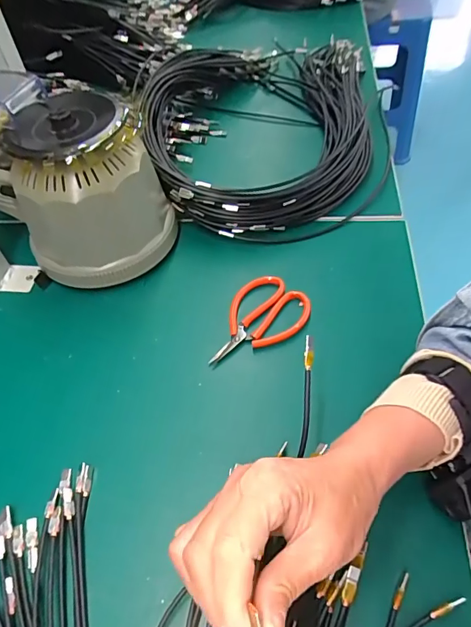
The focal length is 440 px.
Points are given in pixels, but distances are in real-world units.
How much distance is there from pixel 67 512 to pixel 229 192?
339 mm

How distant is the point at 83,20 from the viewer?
0.79 metres

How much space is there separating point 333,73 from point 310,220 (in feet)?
0.99

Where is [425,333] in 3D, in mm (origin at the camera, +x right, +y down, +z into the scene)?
(147, 17, 347)

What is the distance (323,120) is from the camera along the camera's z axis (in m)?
0.63

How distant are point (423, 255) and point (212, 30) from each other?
1467mm

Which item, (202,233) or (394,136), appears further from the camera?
(394,136)

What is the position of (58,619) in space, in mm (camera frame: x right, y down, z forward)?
(-123, 213, 286)

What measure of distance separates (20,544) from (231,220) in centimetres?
36.3

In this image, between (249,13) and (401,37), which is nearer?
(249,13)

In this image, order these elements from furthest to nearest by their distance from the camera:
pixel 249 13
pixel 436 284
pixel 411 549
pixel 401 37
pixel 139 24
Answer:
pixel 436 284 > pixel 401 37 > pixel 249 13 > pixel 139 24 > pixel 411 549

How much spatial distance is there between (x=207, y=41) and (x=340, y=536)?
3.104 feet

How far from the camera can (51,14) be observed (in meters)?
0.79

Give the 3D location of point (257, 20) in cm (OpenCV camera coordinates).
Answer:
(4.2, -57.9, 92.8)

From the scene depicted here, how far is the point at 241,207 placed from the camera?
481 mm

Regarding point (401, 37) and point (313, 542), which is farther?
point (401, 37)

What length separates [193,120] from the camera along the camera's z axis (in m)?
0.67

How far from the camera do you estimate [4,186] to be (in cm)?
44.4

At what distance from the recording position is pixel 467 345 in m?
0.31

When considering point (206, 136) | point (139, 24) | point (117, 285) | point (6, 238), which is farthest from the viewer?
point (139, 24)

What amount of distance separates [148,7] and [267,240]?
0.63m

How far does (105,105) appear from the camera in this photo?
0.42m

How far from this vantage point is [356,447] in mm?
256
